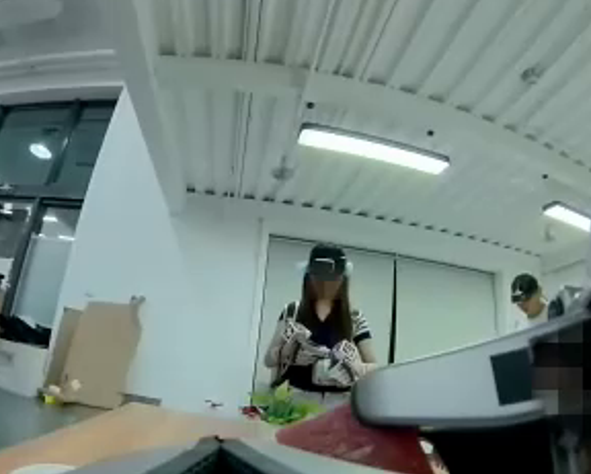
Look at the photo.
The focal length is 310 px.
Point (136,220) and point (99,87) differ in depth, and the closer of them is point (136,220).
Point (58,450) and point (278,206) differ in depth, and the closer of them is point (58,450).
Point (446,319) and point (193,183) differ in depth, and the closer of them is point (193,183).
